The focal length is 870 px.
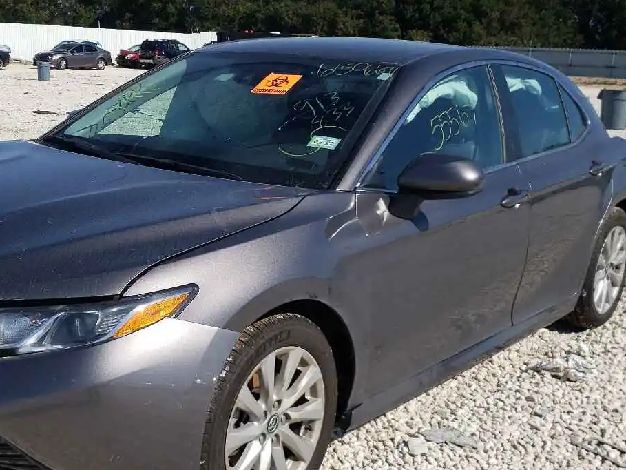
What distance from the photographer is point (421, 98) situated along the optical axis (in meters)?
3.66

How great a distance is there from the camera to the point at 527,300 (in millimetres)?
4341

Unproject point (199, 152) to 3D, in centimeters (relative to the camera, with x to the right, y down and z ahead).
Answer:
(-46, -33, 350)

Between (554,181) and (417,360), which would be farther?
(554,181)

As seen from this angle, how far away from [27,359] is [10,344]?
0.07 meters

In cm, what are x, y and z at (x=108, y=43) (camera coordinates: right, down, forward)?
(-1389, -1300, 5851)

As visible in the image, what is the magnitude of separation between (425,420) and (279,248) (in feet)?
5.14

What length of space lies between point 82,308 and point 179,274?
30cm

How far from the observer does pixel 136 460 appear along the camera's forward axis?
2427mm

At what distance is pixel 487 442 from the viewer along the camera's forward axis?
12.6ft

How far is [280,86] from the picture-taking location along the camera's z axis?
3.75 m

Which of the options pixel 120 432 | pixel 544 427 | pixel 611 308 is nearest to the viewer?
pixel 120 432

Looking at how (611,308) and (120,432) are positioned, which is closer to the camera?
(120,432)

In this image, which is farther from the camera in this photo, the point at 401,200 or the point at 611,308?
the point at 611,308

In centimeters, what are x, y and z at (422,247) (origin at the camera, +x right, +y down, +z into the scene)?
(42, 5, 344)

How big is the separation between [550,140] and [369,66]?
1.28m

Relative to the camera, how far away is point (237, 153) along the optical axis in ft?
11.3

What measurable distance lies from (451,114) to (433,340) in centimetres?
98

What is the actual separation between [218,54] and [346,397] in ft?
6.18

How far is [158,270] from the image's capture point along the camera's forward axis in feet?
8.21

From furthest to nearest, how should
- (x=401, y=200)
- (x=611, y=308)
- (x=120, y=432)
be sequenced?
(x=611, y=308) > (x=401, y=200) > (x=120, y=432)

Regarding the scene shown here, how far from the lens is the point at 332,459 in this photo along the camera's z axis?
3.55m

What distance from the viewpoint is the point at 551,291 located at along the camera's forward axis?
4.60 m
